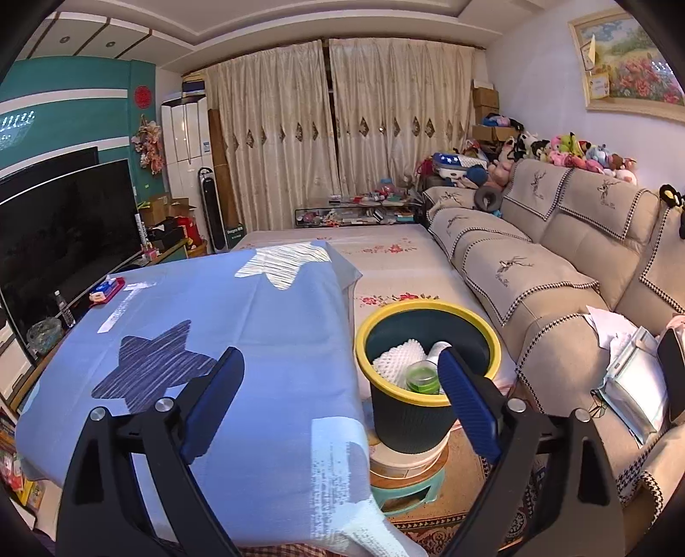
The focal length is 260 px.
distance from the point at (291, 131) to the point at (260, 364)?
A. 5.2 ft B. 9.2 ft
B. 9.2 ft
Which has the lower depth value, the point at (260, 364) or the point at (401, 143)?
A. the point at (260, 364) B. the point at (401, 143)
A. the point at (260, 364)
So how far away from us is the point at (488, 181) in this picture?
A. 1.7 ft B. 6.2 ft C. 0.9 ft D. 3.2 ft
B. 6.2 ft
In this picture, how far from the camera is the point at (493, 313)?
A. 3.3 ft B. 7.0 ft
A. 3.3 ft
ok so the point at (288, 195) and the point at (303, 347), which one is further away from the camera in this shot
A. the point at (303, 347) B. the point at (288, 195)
B. the point at (288, 195)
